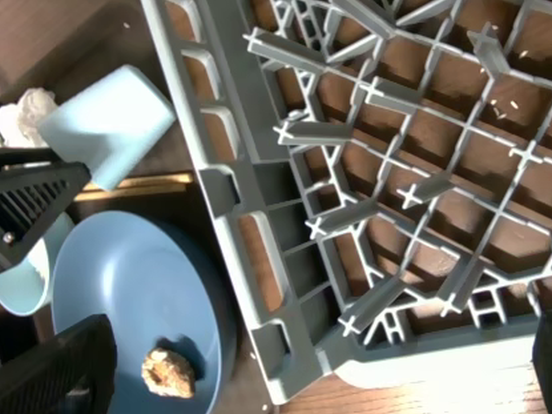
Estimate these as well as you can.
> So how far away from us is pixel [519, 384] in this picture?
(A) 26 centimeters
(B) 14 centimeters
(A)
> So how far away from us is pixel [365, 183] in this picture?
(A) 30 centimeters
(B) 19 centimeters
(A)
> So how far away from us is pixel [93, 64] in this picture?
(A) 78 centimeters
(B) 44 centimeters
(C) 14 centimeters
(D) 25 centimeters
(B)
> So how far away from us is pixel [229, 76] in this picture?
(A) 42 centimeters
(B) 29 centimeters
(B)
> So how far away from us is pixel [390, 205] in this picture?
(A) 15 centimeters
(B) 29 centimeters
(B)
